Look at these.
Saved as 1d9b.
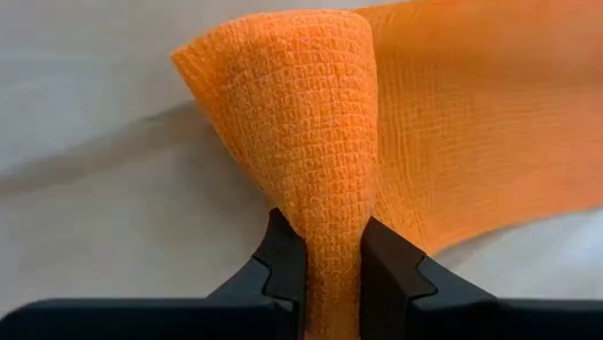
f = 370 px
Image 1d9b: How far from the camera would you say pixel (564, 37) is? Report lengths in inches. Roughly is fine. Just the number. 5
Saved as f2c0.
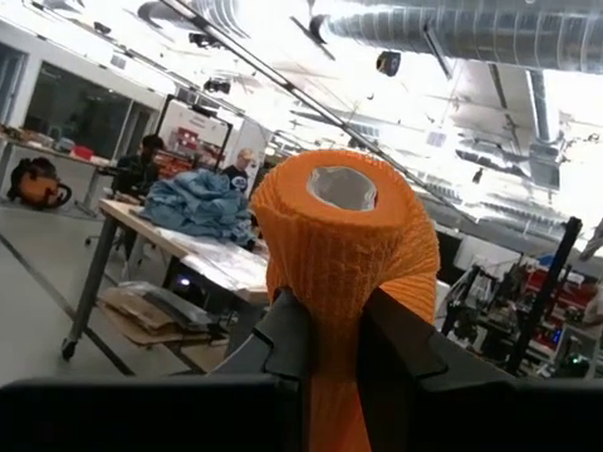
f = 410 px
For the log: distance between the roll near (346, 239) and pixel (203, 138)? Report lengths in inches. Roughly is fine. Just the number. 126
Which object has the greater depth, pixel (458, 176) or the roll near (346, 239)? pixel (458, 176)
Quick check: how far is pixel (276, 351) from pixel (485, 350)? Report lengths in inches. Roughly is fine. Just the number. 121
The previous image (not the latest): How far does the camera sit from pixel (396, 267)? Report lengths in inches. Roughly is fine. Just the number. 3
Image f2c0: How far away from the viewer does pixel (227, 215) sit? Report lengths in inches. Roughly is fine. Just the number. 84
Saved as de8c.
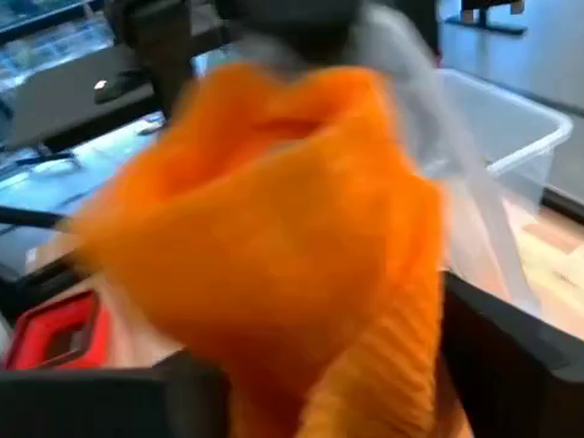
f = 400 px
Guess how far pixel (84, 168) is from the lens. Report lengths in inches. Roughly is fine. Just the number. 109
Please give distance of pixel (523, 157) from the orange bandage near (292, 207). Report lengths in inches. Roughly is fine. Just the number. 16
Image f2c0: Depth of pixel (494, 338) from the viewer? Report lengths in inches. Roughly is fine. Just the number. 108
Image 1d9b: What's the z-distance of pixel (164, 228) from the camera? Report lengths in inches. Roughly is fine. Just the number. 4
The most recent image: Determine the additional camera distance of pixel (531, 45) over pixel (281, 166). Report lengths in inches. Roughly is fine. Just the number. 97
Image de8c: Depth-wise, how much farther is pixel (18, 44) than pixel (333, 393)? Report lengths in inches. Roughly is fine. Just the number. 105
